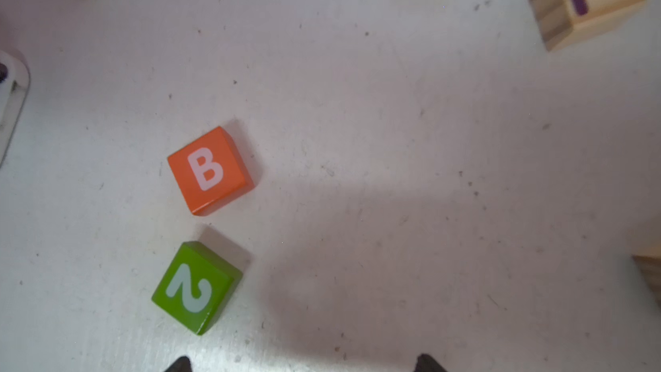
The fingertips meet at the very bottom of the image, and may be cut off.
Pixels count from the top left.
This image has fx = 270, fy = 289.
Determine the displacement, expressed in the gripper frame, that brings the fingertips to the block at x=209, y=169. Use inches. 2.0 left, then 1.9 up, then 2.5 forward
